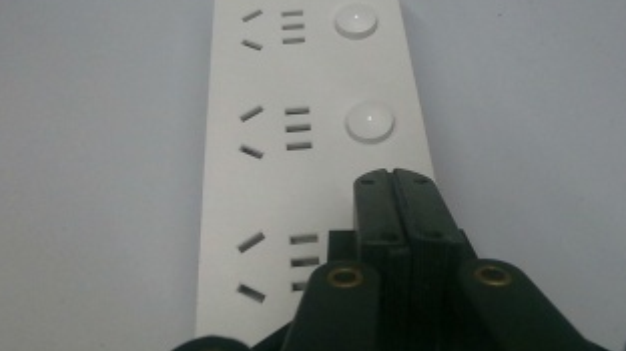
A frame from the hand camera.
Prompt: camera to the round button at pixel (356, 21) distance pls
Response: 15.2 cm.

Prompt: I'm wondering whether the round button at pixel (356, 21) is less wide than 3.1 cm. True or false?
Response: True.

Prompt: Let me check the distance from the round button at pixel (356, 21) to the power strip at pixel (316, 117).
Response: 4.1 cm.

